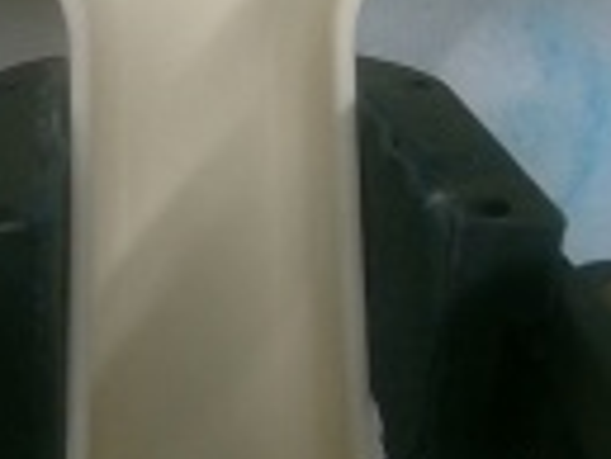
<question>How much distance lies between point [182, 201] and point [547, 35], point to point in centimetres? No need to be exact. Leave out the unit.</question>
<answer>5</answer>
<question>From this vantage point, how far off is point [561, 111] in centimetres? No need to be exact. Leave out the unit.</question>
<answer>12</answer>
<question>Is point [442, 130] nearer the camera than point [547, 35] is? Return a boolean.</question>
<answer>True</answer>
